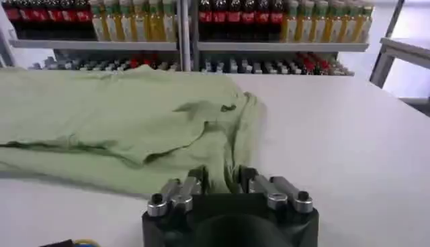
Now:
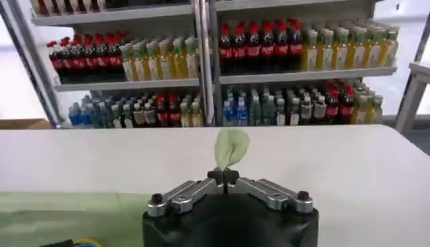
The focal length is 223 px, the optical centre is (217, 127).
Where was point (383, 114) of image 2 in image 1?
hidden
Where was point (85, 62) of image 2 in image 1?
[47, 14]
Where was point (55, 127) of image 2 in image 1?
hidden
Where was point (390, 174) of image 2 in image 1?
[363, 110]
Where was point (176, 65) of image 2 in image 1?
[152, 26]
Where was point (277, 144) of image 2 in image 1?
[255, 87]
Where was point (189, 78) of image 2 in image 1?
[166, 41]
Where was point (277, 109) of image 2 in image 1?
hidden
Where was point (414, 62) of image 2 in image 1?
[385, 37]
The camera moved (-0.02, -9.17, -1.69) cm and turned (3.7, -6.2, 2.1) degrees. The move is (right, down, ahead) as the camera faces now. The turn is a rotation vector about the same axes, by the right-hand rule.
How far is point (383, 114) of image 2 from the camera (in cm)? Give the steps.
Same point in image 1: hidden, so can't triangulate
Estimated depth ~ 156.6 cm
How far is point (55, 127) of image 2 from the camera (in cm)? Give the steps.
Same point in image 1: hidden, so can't triangulate
Estimated depth ~ 136.7 cm
